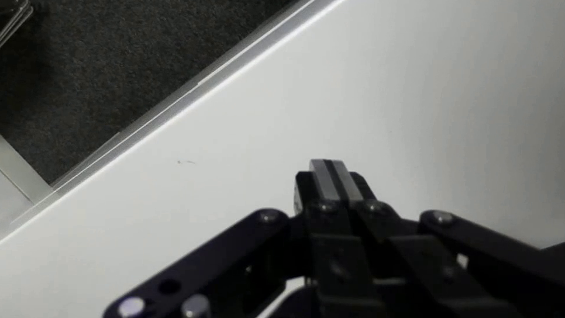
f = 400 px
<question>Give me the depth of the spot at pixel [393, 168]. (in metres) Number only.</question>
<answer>0.364</answer>
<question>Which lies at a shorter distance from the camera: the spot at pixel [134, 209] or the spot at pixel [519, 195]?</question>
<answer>spot at pixel [519, 195]</answer>
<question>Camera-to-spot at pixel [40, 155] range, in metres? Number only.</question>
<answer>1.661</answer>
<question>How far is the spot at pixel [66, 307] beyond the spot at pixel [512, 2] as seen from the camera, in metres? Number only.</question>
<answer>0.252</answer>
